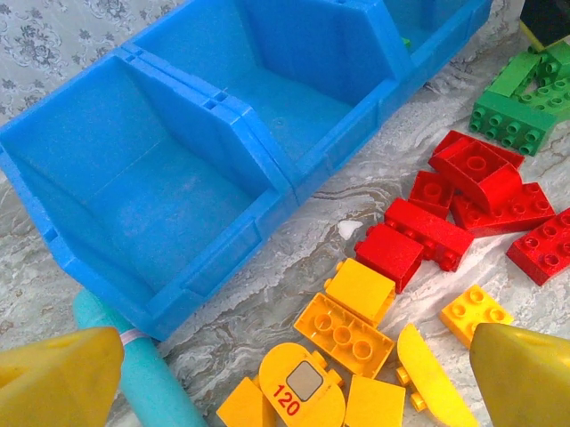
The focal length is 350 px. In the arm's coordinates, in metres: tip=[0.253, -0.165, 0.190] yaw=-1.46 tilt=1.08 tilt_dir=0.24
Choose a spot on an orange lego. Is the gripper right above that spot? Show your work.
Orange lego: pixel (361, 349)
Where the gripper would land: (350, 409)
Gap right in the picture ~ 0.009 m
Gap up in the picture ~ 0.037 m
Picture right, in the arm's axes = (cos(yaw), sin(yaw)) = (cos(-1.46), sin(-1.46)) = (0.111, -0.994)
Picture up, in the arm's axes = (-sin(yaw), cos(yaw)) = (0.994, 0.111)
Move = gap right * picture right + gap up * picture up = 0.009 * (0.111, -0.994) + 0.037 * (0.994, 0.111) = (0.038, -0.005) m
New position = tip + move = (0.253, -0.165) + (0.038, -0.005) = (0.291, -0.170) m
Length of the move = sqrt(0.038**2 + (-0.005)**2) = 0.038 m
Lined up (within 0.02 m)? 0.038 >= 0.02, so no
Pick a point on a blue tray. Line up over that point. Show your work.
Blue tray: pixel (155, 171)
Where the gripper would land: (350, 409)
Gap right in the picture ~ -0.199 m
Gap up in the picture ~ 0.246 m
Picture right, in the arm's axes = (cos(yaw), sin(yaw)) = (cos(-1.46), sin(-1.46)) = (0.111, -0.994)
Picture up, in the arm's axes = (-sin(yaw), cos(yaw)) = (0.994, 0.111)
Move = gap right * picture right + gap up * picture up = -0.199 * (0.111, -0.994) + 0.246 * (0.994, 0.111) = (0.222, 0.225) m
New position = tip + move = (0.253, -0.165) + (0.222, 0.225) = (0.475, 0.060) m
Length of the move = sqrt(0.222**2 + 0.225**2) = 0.316 m
Lined up before the move (within 0.02 m)? 0.316 >= 0.02, so no
